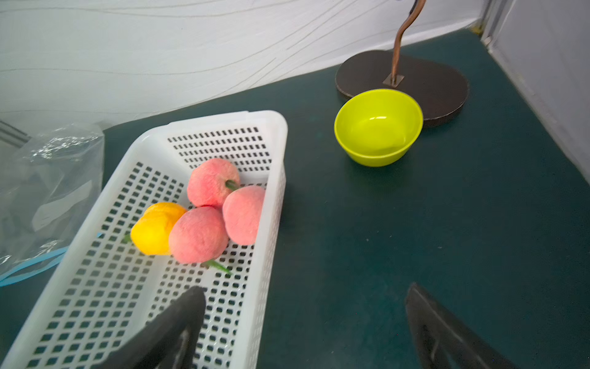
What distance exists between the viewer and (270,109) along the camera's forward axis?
447 millimetres

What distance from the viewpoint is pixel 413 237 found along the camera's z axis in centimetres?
25.7

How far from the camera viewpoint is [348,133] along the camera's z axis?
331 millimetres

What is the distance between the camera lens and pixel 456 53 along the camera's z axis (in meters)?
0.376

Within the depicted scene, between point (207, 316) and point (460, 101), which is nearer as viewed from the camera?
point (207, 316)

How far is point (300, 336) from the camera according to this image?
0.240m

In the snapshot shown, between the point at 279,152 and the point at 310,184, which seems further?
the point at 310,184

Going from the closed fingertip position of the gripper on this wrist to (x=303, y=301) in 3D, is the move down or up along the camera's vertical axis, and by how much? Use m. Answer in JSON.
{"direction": "down", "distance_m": 0.088}

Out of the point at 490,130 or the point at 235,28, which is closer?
the point at 490,130

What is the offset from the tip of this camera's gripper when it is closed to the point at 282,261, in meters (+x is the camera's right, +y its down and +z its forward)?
(-0.023, 0.053, 0.192)

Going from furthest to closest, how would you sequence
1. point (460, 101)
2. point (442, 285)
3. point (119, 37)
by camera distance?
point (119, 37) → point (460, 101) → point (442, 285)

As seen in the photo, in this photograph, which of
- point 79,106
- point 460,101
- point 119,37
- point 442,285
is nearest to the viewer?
point 442,285

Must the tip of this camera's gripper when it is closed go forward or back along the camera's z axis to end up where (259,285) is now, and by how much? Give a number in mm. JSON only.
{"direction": "forward", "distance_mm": 83}

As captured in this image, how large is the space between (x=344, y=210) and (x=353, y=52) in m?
0.336

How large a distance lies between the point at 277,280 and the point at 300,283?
0.032m

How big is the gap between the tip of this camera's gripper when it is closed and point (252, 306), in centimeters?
9.6

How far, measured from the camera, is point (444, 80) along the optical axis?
332mm

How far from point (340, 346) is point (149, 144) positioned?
384mm

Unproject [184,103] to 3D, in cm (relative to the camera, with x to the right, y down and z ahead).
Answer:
(-31.1, -19.8, 56.2)

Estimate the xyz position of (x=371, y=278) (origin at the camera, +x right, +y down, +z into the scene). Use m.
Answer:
(0.087, 0.109, 0.249)

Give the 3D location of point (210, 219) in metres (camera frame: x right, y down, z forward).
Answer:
(-0.118, 0.048, 0.277)

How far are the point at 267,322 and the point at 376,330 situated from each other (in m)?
0.128

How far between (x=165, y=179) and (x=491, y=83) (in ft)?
1.844

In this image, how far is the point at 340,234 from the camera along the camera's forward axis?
11.15 inches

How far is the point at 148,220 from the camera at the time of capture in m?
0.284

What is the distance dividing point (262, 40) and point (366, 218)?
391 millimetres

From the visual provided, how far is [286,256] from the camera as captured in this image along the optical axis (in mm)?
289
